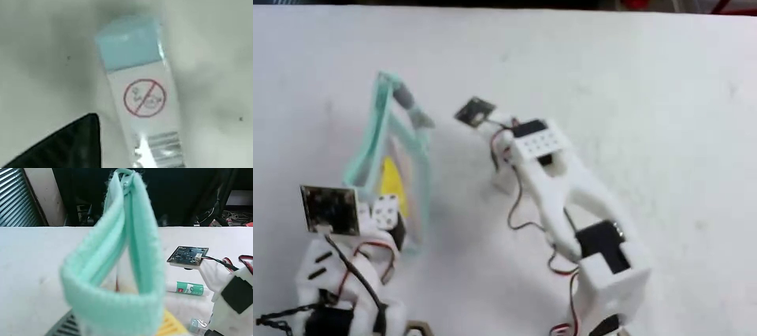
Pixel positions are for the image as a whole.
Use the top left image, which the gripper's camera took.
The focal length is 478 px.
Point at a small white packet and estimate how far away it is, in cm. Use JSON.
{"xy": [148, 127], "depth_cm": 11.8}
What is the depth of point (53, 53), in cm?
12.5
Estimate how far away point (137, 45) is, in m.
0.111
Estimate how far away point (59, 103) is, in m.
0.130
